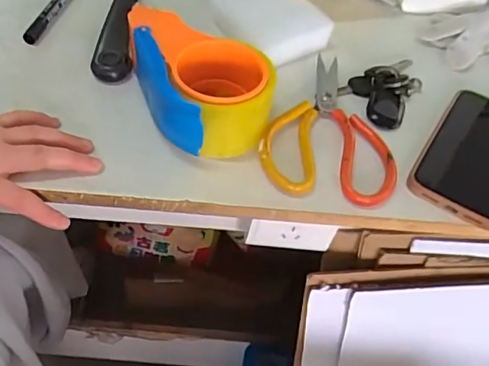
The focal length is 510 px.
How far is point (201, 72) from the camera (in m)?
0.426
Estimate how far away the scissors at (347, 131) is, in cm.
46.4
